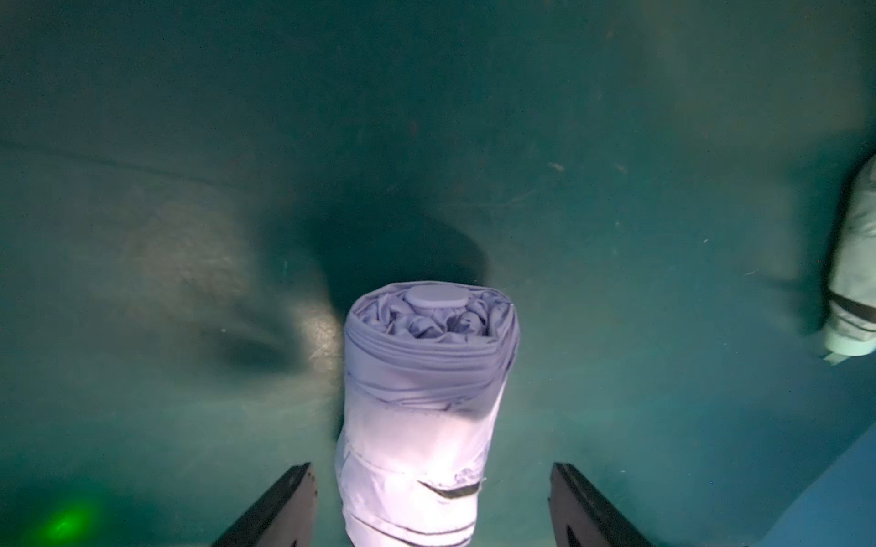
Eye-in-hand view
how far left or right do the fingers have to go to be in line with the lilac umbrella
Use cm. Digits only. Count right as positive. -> -0.3
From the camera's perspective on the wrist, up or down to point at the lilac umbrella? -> up
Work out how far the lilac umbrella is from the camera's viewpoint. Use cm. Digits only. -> 9.1
